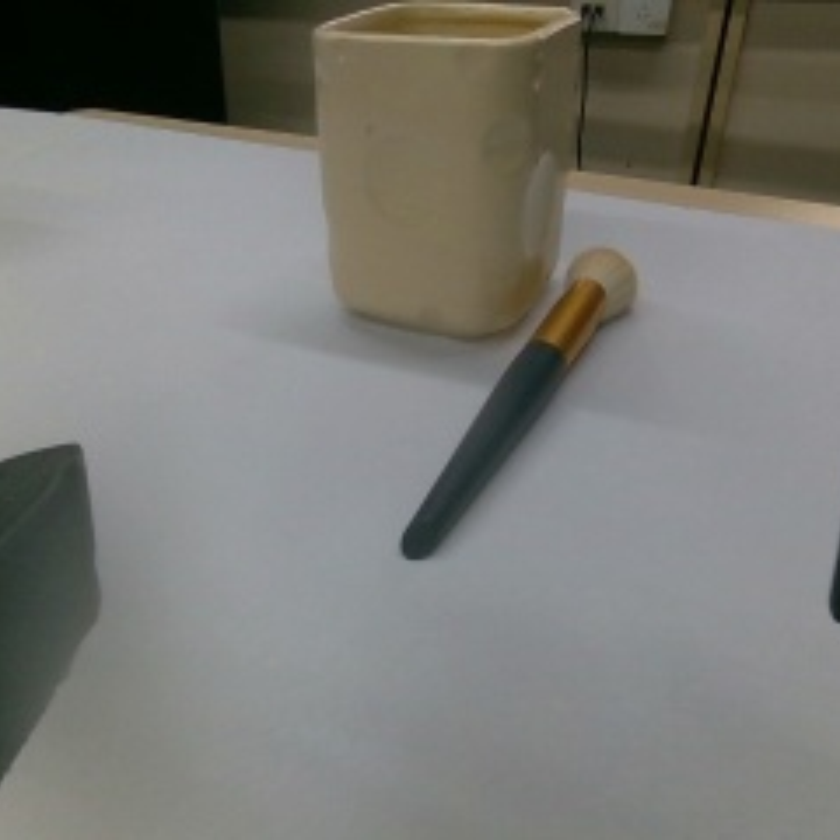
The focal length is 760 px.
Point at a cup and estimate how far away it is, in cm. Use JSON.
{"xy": [449, 78], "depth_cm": 24.0}
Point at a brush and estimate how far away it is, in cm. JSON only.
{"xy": [600, 295], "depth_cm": 28.9}
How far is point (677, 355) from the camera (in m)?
0.287
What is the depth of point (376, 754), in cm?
16.0
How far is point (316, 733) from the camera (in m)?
0.165
